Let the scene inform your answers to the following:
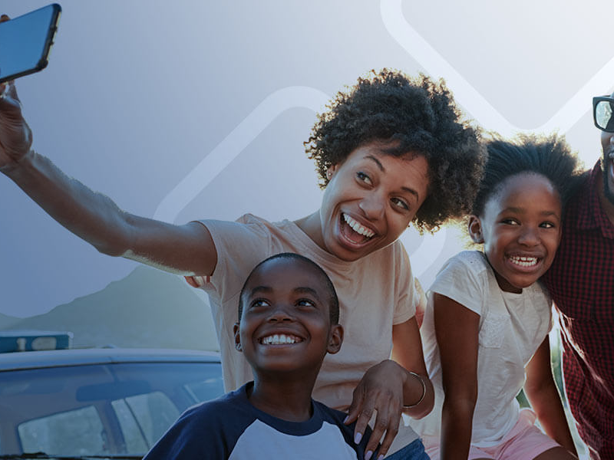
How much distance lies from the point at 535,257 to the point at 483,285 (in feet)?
0.66

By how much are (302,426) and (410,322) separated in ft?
2.32

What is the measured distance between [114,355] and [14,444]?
60cm

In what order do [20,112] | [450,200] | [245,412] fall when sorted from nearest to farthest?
[20,112] → [245,412] → [450,200]

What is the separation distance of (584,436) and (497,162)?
130 cm

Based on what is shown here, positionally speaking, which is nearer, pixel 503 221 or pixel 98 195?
pixel 98 195

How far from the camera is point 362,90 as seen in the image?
277cm

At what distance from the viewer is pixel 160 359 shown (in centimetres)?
372

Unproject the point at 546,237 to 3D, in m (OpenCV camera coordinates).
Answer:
(0.83, 0.03, 2.87)

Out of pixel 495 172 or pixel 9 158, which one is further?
pixel 495 172

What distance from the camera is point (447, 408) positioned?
2775 millimetres

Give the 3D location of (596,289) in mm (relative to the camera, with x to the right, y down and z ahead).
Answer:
(1064, 219, 3045)

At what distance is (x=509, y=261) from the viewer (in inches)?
112

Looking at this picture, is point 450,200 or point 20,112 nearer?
point 20,112

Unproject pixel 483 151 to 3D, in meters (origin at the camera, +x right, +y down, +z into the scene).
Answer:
(0.60, -0.27, 2.81)

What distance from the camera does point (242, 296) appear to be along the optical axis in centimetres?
231

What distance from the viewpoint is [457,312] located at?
2803 millimetres

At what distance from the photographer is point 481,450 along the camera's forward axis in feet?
9.51

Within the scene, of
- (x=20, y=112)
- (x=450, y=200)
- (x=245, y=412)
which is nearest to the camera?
(x=20, y=112)

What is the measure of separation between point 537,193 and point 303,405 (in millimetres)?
1192

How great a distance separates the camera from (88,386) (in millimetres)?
3495

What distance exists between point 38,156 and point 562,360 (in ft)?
8.07

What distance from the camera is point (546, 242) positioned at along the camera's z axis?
2.87 metres
